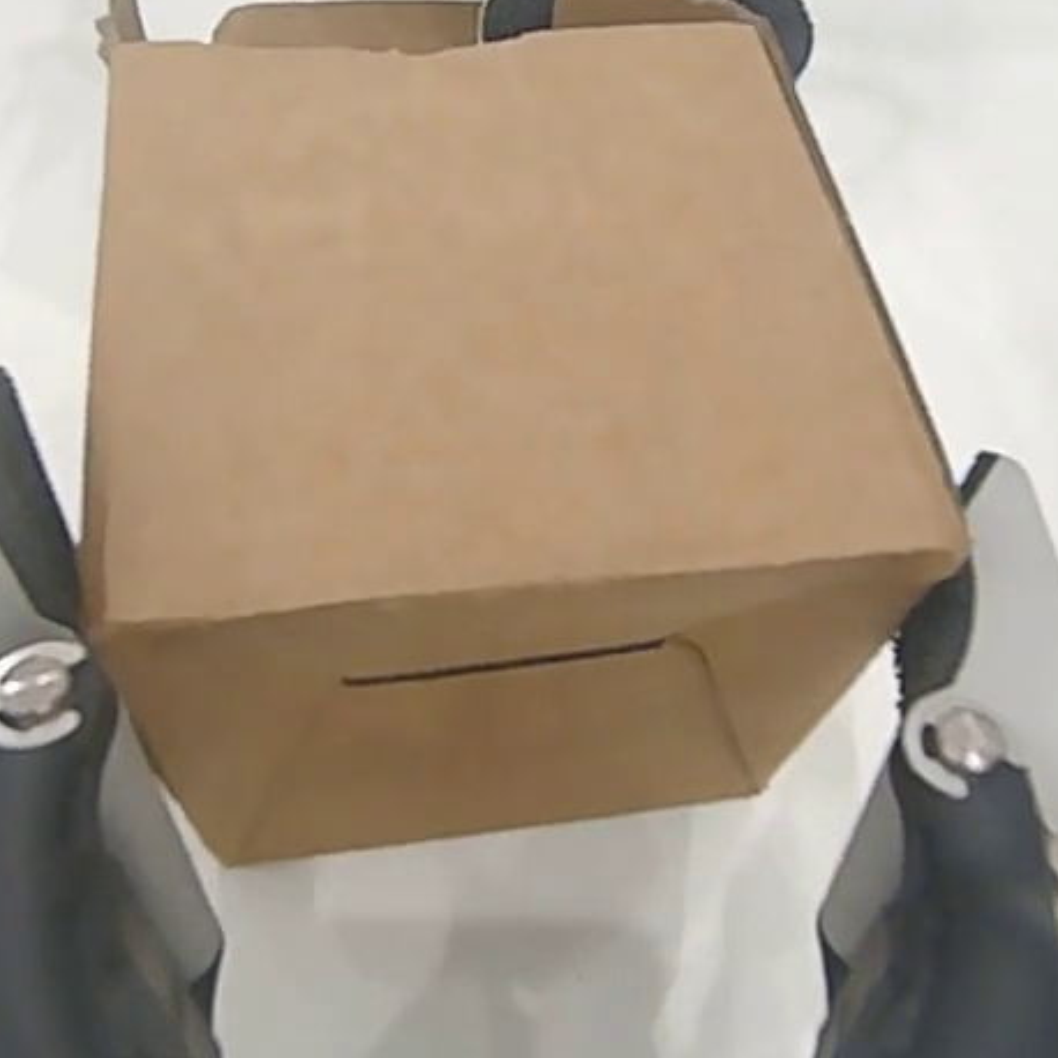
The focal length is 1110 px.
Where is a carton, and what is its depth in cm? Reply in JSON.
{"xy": [481, 363], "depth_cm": 11.0}
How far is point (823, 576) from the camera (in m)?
0.103
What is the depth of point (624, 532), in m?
0.100
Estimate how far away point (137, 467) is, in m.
0.103
